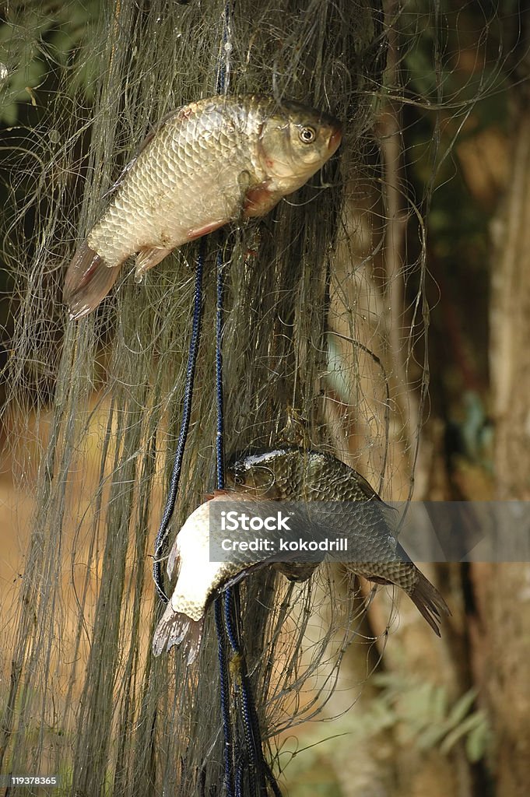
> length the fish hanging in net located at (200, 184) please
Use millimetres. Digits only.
176
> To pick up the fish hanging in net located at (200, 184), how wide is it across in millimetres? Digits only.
69
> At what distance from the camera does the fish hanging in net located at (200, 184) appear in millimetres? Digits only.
724
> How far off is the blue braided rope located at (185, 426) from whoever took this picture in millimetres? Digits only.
759
